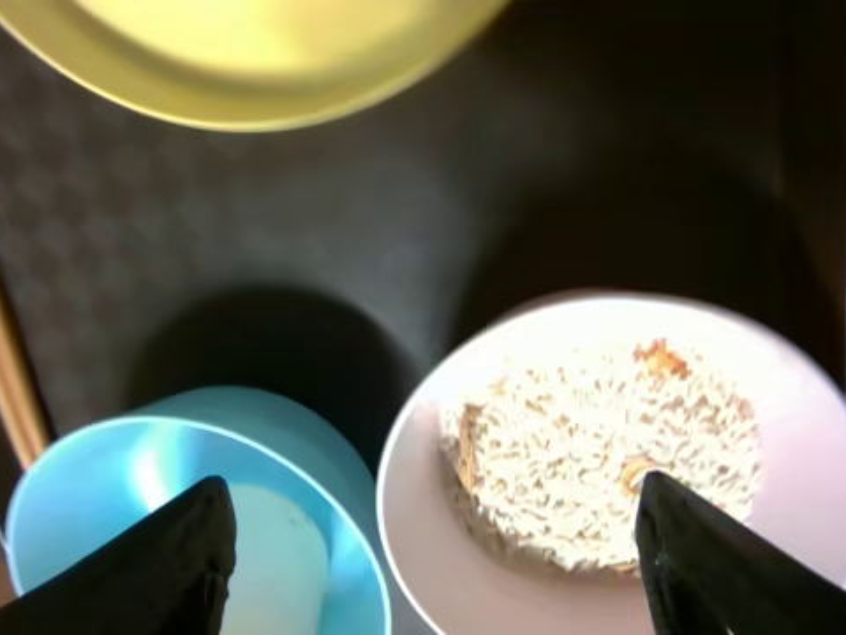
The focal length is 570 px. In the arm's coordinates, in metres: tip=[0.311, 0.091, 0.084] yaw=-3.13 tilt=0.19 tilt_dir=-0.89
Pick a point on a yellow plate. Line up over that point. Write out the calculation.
Yellow plate: at (221, 64)
Going straight down, the gripper lands at: (461, 342)
Gap right in the picture ≈ -0.073 m
Gap up in the picture ≈ 0.084 m
Picture right, in the arm's axes = (cos(yaw), sin(yaw)) = (cos(-3.13), sin(-3.13)) = (-1.000, -0.012)
Picture up, in the arm's axes = (-sin(yaw), cos(yaw)) = (0.012, -1.000)
Move = gap right · picture right + gap up · picture up = -0.073 · (-1.000, -0.012) + 0.084 · (0.012, -1.000) = (0.074, -0.083) m
Target = tip + move = (0.311, 0.091) + (0.074, -0.083) = (0.385, 0.008) m
Length of the move = √(0.074² + (-0.083)²) = 0.111 m
Lined up before the move (within 0.02 m)? 0.111 ≥ 0.02, so no
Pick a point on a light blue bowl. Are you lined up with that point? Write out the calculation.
Light blue bowl: at (237, 433)
Going straight down, the gripper lands at: (461, 342)
Gap right in the picture ≈ -0.059 m
Gap up in the picture ≈ -0.015 m
Picture right, in the arm's axes = (cos(yaw), sin(yaw)) = (cos(-3.13), sin(-3.13)) = (-1.000, -0.012)
Picture up, in the arm's axes = (-sin(yaw), cos(yaw)) = (0.012, -1.000)
Move = gap right · picture right + gap up · picture up = -0.059 · (-1.000, -0.012) + (-0.015) · (0.012, -1.000) = (0.059, 0.016) m
Target = tip + move = (0.311, 0.091) + (0.059, 0.016) = (0.370, 0.107) m
Length of the move = √(0.059² + 0.016²) = 0.061 m
Lined up (within 0.02 m)? 0.061 ≥ 0.02, so no
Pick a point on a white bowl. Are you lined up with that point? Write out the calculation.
White bowl: at (471, 597)
Going straight down, the gripper lands at: (461, 342)
Gap right in the picture ≈ 0.006 m
Gap up in the picture ≈ -0.070 m
Picture right, in the arm's axes = (cos(yaw), sin(yaw)) = (cos(-3.13), sin(-3.13)) = (-1.000, -0.012)
Picture up, in the arm's axes = (-sin(yaw), cos(yaw)) = (0.012, -1.000)
Move = gap right · picture right + gap up · picture up = 0.006 · (-1.000, -0.012) + (-0.070) · (0.012, -1.000) = (-0.007, 0.070) m
Target = tip + move = (0.311, 0.091) + (-0.007, 0.070) = (0.304, 0.161) m
Length of the move = √((-0.007)² + 0.070²) = 0.070 m
Lined up (within 0.02 m)? 0.070 ≥ 0.02, so no
